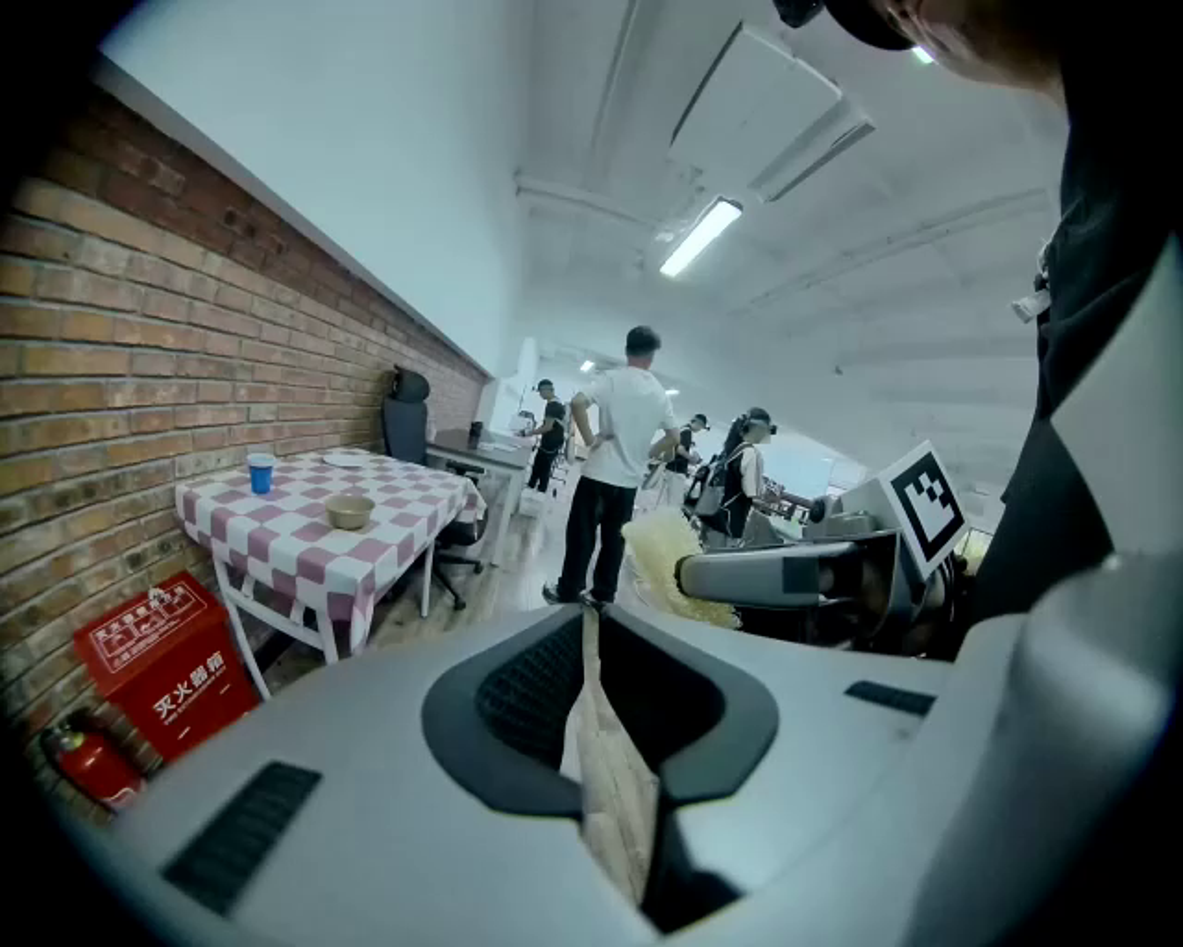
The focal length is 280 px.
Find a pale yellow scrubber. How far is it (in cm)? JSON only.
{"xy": [658, 537], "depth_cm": 16.9}
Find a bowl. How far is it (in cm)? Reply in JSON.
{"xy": [346, 511], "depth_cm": 49.8}
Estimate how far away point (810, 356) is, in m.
3.81
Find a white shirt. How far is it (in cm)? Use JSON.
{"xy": [634, 402], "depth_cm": 156.4}
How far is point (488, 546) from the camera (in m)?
2.21
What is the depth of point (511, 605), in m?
1.59
